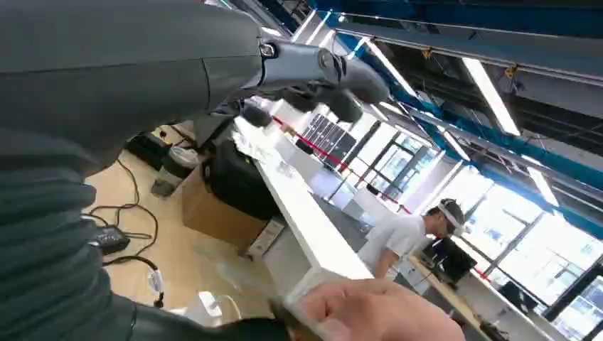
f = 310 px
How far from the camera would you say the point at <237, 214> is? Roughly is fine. 90 centimeters
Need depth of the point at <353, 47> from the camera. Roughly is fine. 384 centimeters
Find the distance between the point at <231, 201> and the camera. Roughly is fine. 88 centimeters
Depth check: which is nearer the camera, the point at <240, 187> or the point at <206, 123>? the point at <240, 187>
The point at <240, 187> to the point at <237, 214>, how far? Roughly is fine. 9 centimeters
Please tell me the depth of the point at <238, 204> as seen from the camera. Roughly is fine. 89 centimeters
